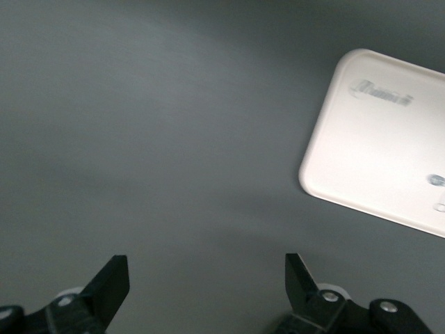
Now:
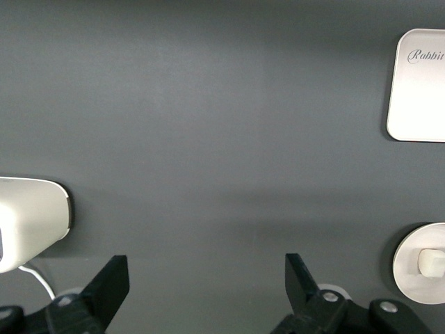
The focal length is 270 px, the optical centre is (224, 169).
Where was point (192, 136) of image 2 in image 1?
[45, 112]
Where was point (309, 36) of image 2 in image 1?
[225, 21]
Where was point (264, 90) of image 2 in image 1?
[150, 77]
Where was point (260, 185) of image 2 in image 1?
[119, 200]
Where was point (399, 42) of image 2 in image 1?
[345, 64]
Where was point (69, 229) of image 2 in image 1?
out of view
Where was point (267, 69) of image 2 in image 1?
[159, 50]
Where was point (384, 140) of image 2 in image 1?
[296, 189]
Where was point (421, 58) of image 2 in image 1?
[370, 93]
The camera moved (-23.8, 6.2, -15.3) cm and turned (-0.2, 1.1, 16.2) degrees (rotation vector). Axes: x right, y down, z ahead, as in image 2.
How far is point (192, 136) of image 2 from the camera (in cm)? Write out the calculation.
Match in image 1: (45, 112)
Lens distortion: small
Without the rotation = (45, 112) rotated by (0.2, -1.1, -16.2) degrees = (28, 164)
Disparity in x = 28 - 192 = -164 px
Pixels from centre = 28 - 224 = -196 px
Depth = (focal length * move right - pixels from centre * move ahead) / disparity = (270 * (-23.8) - (-196) * (-15.3)) / (-164) = (-6426 - 2998.8) / (-164) = -9424.8 / (-164) = 57.5 cm
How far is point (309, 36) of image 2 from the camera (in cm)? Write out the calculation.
Match in image 1: (225, 21)
Lens distortion: small
Without the rotation = (225, 21) rotated by (0.2, -1.1, -16.2) degrees = (178, 26)
Disparity in x = 178 - 309 = -131 px
Pixels from centre = 178 - 224 = -46 px
Depth = (focal length * move right - pixels from centre * move ahead) / disparity = (270 * (-23.8) - (-46) * (-15.3)) / (-131) = (-6426 - 703.8) / (-131) = -7129.8 / (-131) = 54.4 cm
